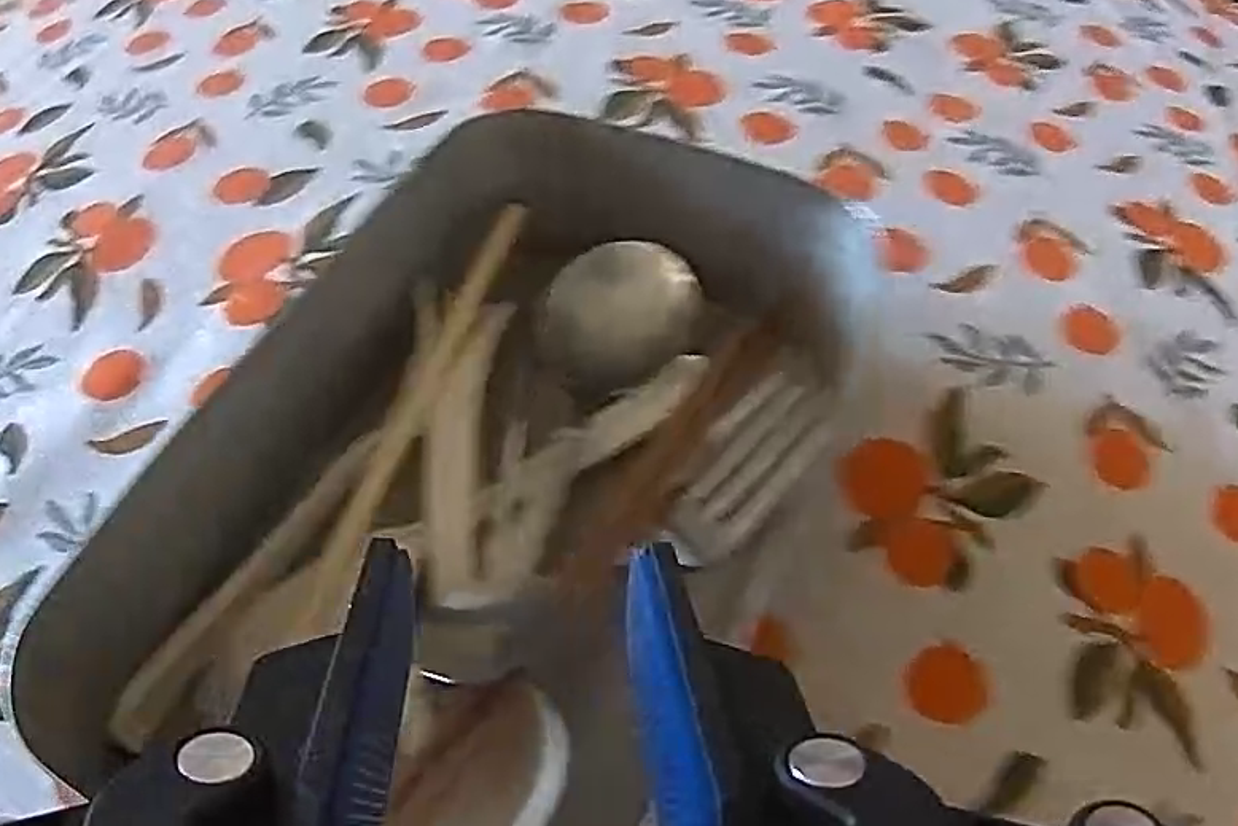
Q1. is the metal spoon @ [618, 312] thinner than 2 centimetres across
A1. Nope

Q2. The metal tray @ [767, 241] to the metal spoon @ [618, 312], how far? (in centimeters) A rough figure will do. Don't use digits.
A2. Five centimetres

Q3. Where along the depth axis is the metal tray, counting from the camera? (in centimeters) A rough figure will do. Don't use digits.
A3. Twenty-six centimetres

